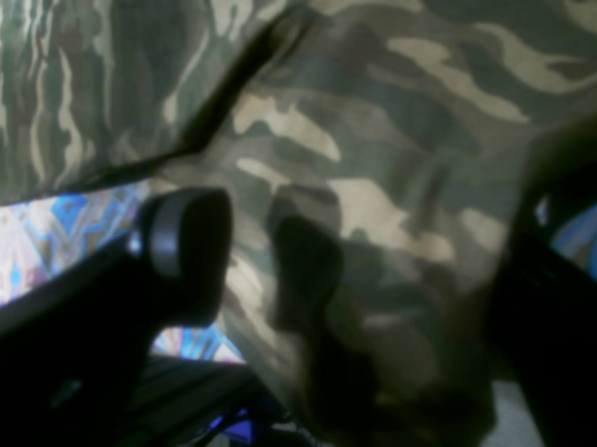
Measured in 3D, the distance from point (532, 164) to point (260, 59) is 102 millimeters.
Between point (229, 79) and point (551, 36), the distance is 110 millimeters.
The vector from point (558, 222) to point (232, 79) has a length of 122 millimeters.
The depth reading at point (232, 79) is 138 millimeters.
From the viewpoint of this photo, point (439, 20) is 106 millimeters away.
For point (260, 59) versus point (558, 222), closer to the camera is point (558, 222).
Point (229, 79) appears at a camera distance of 138 millimeters.
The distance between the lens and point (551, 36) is 92 millimeters.
